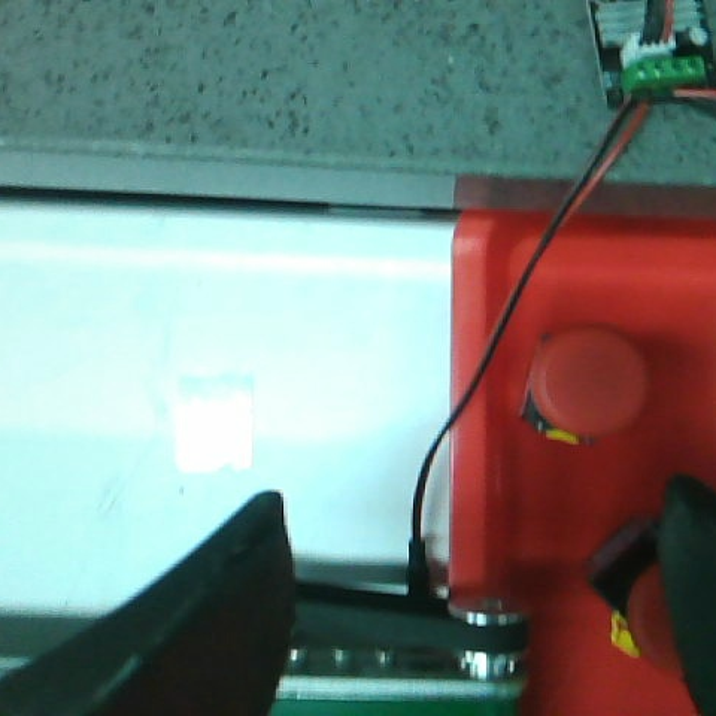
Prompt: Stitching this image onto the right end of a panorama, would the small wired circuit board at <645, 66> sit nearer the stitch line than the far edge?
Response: no

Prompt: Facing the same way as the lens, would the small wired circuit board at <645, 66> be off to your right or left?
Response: right

